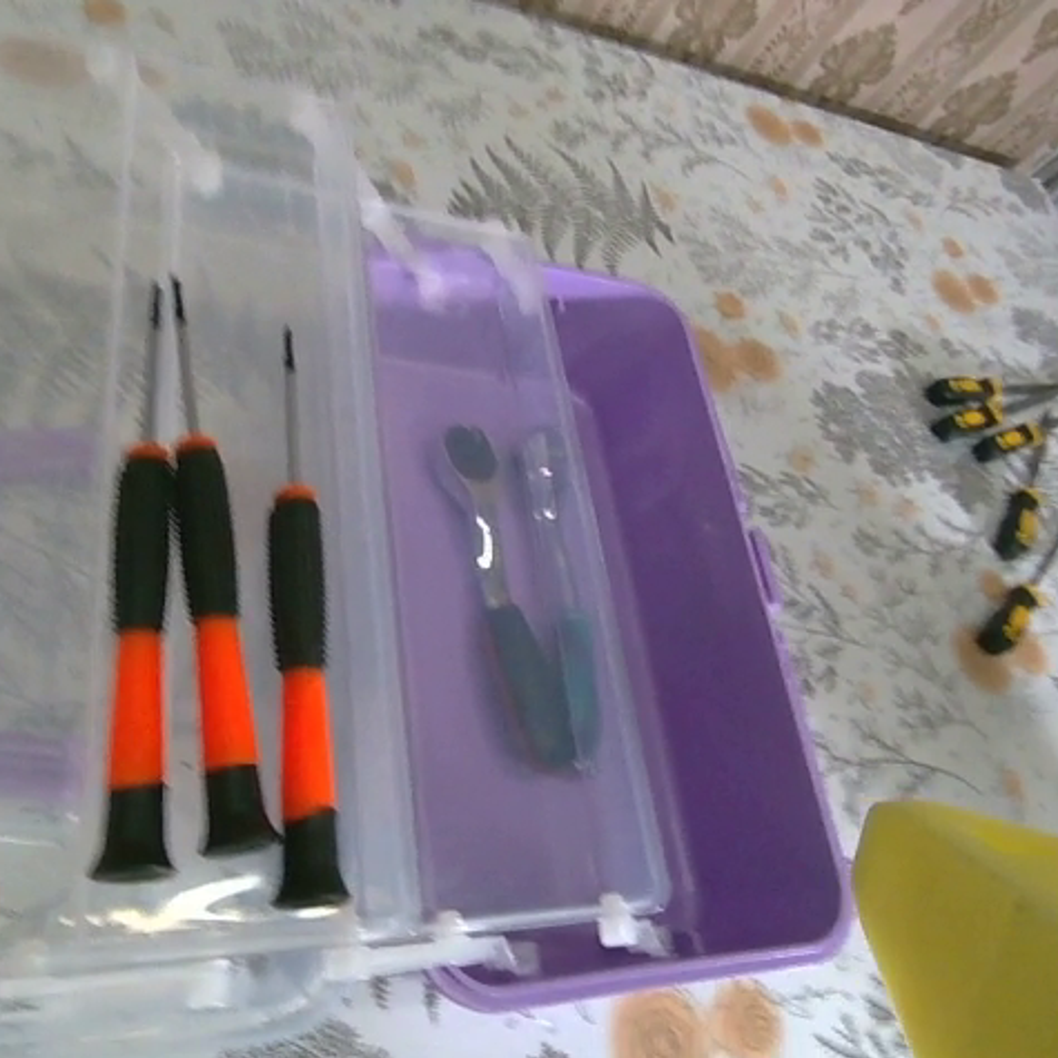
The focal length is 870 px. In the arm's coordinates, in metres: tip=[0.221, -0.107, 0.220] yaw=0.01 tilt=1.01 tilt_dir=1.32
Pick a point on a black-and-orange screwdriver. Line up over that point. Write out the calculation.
Black-and-orange screwdriver: pixel (132, 856)
Spot straight below the gripper: (250, 922)
Offset right in the picture ≈ -0.023 m
Offset up in the picture ≈ 0.009 m
Picture right, in the arm's axes = (cos(yaw), sin(yaw)) = (cos(0.01), sin(0.01)) = (1.000, 0.010)
Picture up, in the arm's axes = (-sin(yaw), cos(yaw)) = (-0.010, 1.000)
Move = offset right × picture right + offset up × picture up = -0.023 × (1.000, 0.010) + 0.009 × (-0.010, 1.000) = (-0.023, 0.009) m
New position = tip + move = (0.221, -0.107) + (-0.023, 0.009) = (0.198, -0.098) m
Distance to move = √((-0.023)² + 0.009²) = 0.025 m
Lined up before moving (within 0.02 m)? 0.025 ≥ 0.02, so no
